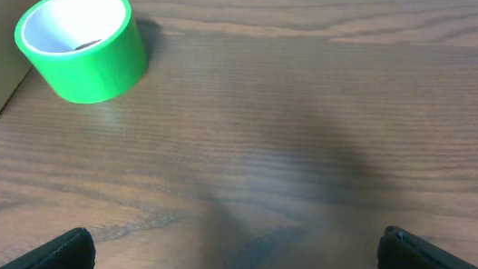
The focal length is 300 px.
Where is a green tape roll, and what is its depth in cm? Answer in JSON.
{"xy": [77, 38], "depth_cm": 26.9}
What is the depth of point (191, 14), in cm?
30.4
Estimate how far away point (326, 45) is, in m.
0.28
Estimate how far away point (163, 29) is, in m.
0.29
